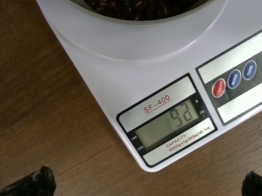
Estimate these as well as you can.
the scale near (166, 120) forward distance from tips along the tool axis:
7 cm
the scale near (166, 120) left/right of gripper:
Right
